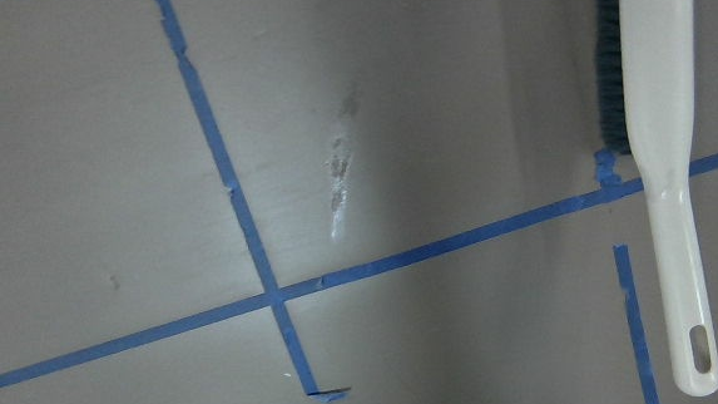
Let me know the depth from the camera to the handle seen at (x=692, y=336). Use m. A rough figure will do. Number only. 0.34
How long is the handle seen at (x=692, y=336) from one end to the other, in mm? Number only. 125
